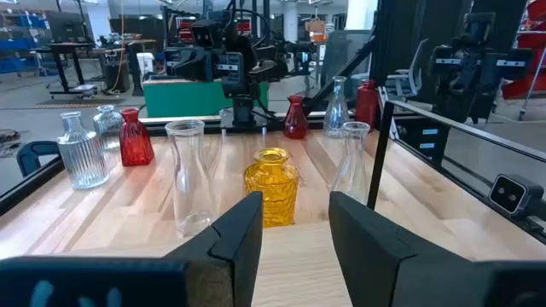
[request] Find the distance between the surface at (41, 86) and the camera.
[reply] It's about 5.053 m away.
[request] Find the distance between the surface at (102, 240) and the camera.
[reply] It's about 0.355 m away.
[request] Find the distance between the surface at (312, 226) and the camera.
[reply] It's about 0.307 m away.
[request] Find the distance between the surface at (322, 267) and the camera.
[reply] It's about 0.250 m away.
